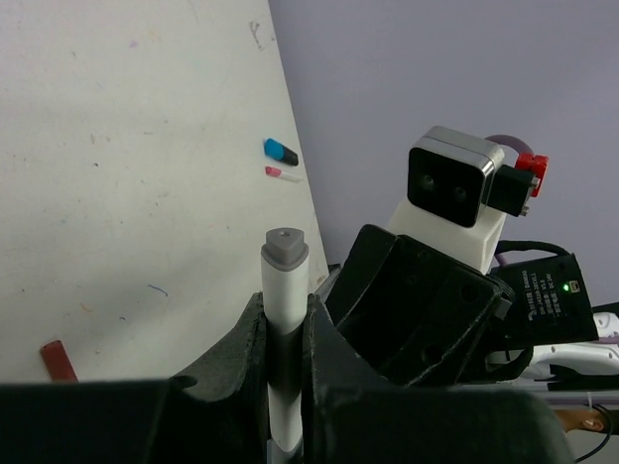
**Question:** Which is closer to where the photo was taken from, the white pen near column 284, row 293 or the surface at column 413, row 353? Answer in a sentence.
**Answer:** Of the white pen near column 284, row 293 and the surface at column 413, row 353, the shallower in depth is the white pen near column 284, row 293.

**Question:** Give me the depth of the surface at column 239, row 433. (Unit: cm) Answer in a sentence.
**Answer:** The estimated depth of the surface at column 239, row 433 from the camera is 6.4 centimetres.

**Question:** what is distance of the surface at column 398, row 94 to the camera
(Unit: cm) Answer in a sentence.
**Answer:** Looking through the camera, the surface at column 398, row 94 is about 69.7 centimetres away.

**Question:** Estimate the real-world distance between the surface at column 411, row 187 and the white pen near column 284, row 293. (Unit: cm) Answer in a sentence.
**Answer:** The actual distance between the surface at column 411, row 187 and the white pen near column 284, row 293 is close to 12.1 centimetres.

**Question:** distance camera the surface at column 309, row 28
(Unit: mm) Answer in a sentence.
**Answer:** The camera is separated from the surface at column 309, row 28 by 719 millimetres.

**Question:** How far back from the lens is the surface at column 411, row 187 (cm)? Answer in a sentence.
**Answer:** In camera coordinates, the surface at column 411, row 187 has a depth of 20.6 centimetres.

